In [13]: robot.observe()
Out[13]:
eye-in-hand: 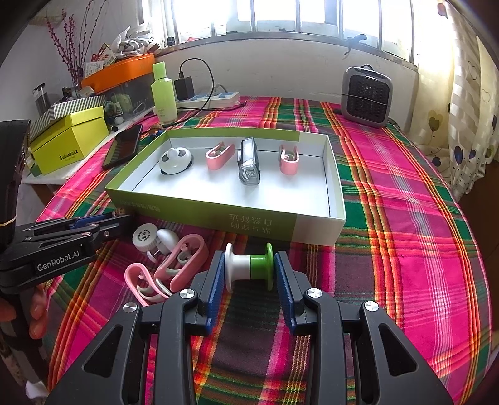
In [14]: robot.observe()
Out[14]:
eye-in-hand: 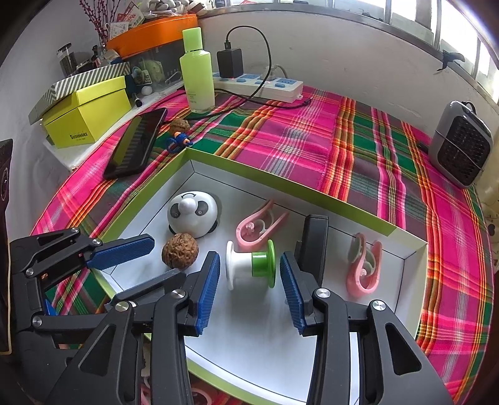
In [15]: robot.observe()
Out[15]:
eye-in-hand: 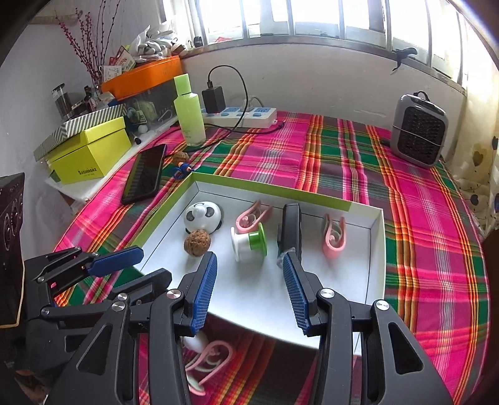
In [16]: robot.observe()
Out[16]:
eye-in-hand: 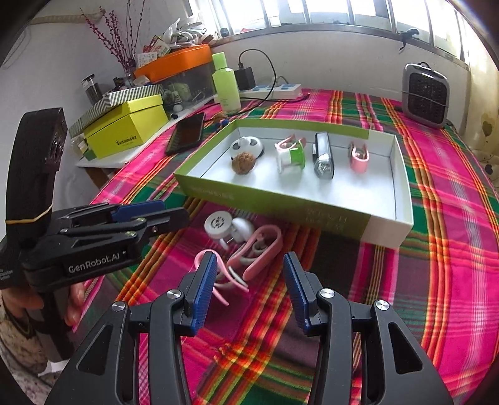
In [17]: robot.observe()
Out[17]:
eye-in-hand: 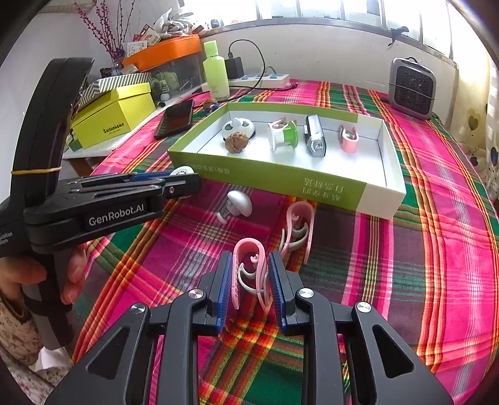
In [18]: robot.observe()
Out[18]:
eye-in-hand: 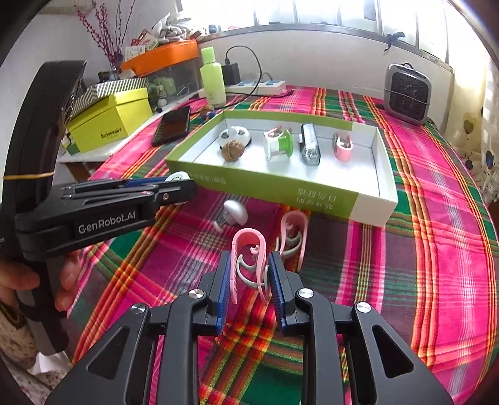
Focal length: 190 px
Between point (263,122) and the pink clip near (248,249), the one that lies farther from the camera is point (263,122).
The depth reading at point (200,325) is 2.5 inches.
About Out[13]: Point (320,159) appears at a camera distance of 9.4 inches.
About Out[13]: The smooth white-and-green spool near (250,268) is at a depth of 4.6 inches.
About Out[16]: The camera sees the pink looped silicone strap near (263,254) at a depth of 5.5 inches.
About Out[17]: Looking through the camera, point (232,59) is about 16.0 inches away.
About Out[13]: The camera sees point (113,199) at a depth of 7.2 inches.
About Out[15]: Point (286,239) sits 6.8 inches from the camera.
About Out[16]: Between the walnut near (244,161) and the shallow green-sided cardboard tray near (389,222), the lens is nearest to the shallow green-sided cardboard tray.
